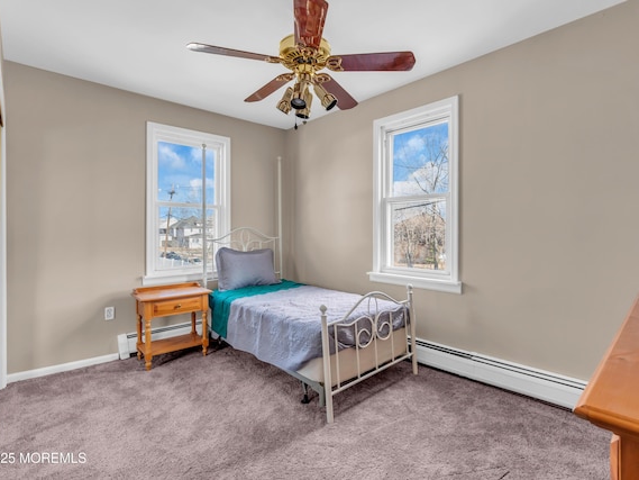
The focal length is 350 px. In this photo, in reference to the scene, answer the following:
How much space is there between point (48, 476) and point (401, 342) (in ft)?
7.39

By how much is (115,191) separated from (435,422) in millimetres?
3262

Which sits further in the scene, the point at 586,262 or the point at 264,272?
the point at 264,272

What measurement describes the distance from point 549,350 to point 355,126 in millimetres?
2627

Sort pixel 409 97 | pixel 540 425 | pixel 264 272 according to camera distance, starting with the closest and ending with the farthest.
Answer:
pixel 540 425
pixel 409 97
pixel 264 272

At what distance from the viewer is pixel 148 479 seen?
1.70 metres

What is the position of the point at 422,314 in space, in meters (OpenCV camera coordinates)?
(0.92, 0.66, 3.04)

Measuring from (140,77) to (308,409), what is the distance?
9.93 feet

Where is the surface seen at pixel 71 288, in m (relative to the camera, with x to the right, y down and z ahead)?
(-2.14, 0.42, 3.09)

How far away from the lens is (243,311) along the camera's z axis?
9.83ft

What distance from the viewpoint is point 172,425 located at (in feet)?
7.10

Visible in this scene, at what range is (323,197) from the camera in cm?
402

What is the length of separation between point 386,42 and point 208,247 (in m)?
2.77

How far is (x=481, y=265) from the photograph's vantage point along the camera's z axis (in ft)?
8.67

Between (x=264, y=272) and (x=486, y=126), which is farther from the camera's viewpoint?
(x=264, y=272)

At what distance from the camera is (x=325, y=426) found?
209 cm

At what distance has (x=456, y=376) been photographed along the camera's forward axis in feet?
8.97

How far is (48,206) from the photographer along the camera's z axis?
297cm

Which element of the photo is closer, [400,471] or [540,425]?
[400,471]

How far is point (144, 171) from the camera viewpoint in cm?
344

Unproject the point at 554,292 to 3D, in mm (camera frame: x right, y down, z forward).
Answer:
(1588, 356, 2271)

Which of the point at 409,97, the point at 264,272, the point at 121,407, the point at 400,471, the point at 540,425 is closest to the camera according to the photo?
the point at 400,471

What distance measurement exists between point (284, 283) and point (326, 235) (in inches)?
28.7
